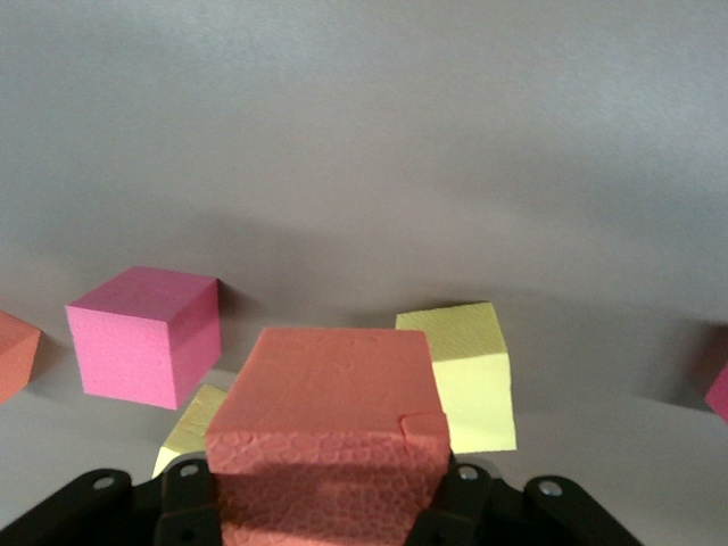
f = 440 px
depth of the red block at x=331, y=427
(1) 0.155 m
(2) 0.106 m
(2)
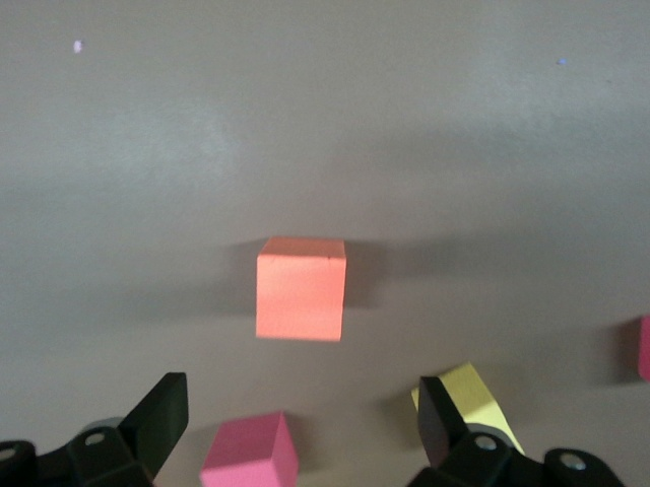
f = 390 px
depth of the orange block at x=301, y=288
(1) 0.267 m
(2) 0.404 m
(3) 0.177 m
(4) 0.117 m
(1)
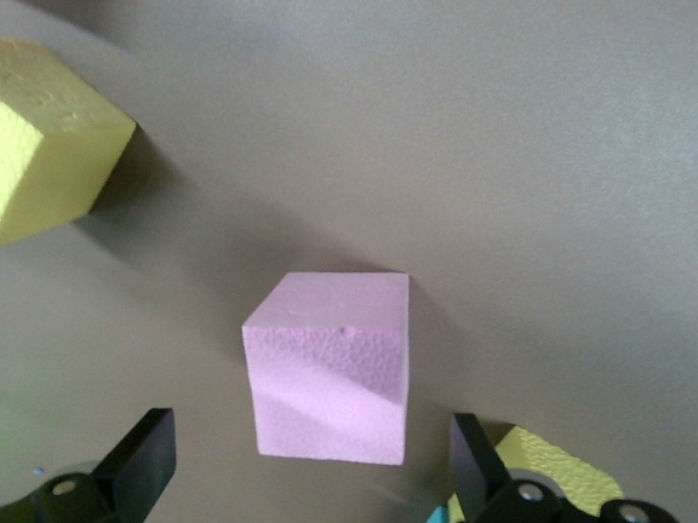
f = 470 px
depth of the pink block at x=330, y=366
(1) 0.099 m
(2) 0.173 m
(2)
